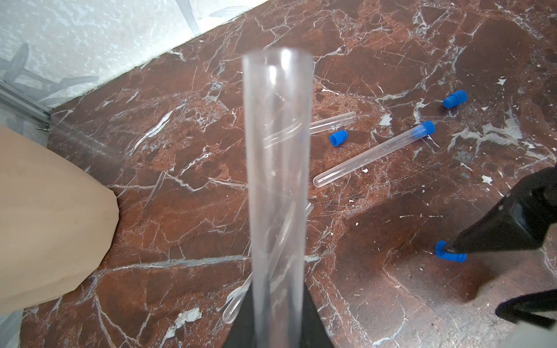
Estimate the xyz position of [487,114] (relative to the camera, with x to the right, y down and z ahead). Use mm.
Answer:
(265, -69, 246)

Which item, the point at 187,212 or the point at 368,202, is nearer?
the point at 368,202

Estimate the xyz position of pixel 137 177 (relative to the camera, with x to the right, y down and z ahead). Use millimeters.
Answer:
(-220, 8, 307)

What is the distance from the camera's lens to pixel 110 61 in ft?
1.419

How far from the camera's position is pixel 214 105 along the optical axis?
33.7 centimetres

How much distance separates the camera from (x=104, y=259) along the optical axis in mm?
264

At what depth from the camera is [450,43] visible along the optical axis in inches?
11.72

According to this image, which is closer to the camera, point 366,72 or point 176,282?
point 176,282

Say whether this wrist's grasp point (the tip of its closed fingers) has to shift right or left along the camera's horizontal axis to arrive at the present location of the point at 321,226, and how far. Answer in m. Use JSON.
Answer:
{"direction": "right", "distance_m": 0.051}

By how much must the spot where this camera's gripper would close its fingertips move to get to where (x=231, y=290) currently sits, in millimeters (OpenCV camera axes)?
(-52, 75, 127)

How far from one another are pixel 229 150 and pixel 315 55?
21.4cm

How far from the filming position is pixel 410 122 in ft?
0.856

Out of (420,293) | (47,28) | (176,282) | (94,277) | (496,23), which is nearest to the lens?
(420,293)

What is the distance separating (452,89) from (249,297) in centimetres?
35.4

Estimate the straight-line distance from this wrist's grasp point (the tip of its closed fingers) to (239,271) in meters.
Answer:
0.152

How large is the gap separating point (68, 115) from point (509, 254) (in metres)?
0.715

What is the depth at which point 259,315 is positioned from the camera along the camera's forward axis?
0.217 feet

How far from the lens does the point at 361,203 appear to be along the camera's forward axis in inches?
9.15

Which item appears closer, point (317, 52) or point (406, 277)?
point (406, 277)

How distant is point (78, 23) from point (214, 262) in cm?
49.3

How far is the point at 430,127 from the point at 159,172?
14.93 inches

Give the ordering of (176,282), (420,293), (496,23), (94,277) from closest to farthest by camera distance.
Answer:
(420,293)
(176,282)
(94,277)
(496,23)

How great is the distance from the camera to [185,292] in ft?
0.754

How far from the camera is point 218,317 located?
0.214 metres

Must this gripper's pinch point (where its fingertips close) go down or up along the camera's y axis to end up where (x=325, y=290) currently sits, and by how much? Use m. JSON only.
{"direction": "down", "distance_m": 0.066}

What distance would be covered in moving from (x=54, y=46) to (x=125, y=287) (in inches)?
18.12

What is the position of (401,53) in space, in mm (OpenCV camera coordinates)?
(194, -175, 307)
